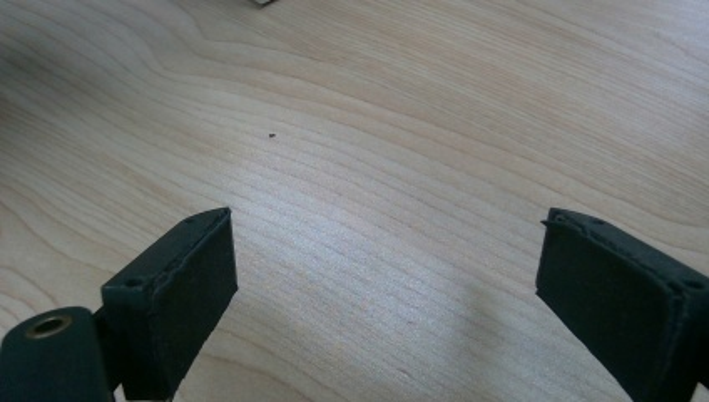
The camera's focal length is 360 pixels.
**What's the camera depth reading for the spot at (688, 19)? Round it.**
18 cm

**Give me the depth of the spot at (333, 339). Round it.**
12 cm

**Between the spot at (256, 339) and the spot at (345, 240), what's the distance? Round it.**
4 cm

**How far back from the lens is the spot at (256, 339)? Round it.**
12 cm

**dist the spot at (427, 123) to the spot at (688, 19)? Round it.**
15 cm

